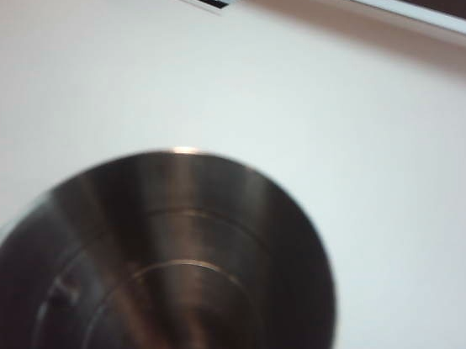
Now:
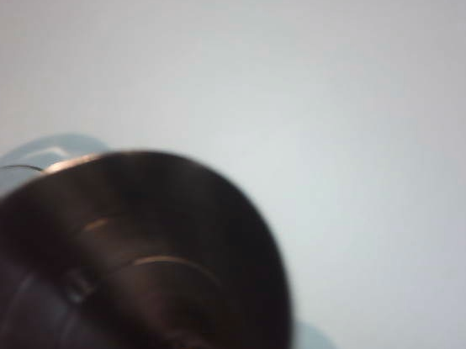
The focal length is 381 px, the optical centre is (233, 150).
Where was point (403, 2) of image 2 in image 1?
[346, 106]
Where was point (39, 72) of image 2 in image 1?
[44, 144]
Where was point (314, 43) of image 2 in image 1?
[276, 135]
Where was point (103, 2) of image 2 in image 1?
[100, 82]
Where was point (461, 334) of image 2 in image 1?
out of view
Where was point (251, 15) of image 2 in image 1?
[227, 106]
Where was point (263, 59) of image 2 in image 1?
[235, 146]
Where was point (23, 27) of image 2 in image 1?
[28, 99]
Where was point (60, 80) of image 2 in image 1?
[62, 152]
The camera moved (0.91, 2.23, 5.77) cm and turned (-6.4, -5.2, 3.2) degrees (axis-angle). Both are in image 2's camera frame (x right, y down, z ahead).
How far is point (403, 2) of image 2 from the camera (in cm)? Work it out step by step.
Same point in image 1: (346, 106)
Lens distortion: small
Corrected for the turn = (346, 106) rotated by (6.4, 5.2, -3.2) degrees = (384, 52)
Disparity in y = 52 - 2 = 50 px
Pixels from centre = 52 - 150 = -98 px
Depth = (focal length × move down - pixels from centre × move ahead) / disparity = (381 × 2.23 - (-98) × 5.77) / 50 = (849.63 - (-565.46)) / 50 = 1415.09 / 50 = 28.3 cm
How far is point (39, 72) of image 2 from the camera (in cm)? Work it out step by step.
Same point in image 1: (44, 144)
Lens distortion: small
Corrected for the turn = (44, 144) rotated by (6.4, 5.2, -3.2) degrees = (83, 112)
Disparity in x = 83 - 39 = 44 px
Pixels from centre = 83 - 233 = -150 px
Depth = (focal length × move right - pixels from centre × move ahead) / disparity = (381 × 0.91 - (-150) × 5.77) / 44 = (346.71 - (-865.5)) / 44 = 1212.21 / 44 = 27.6 cm
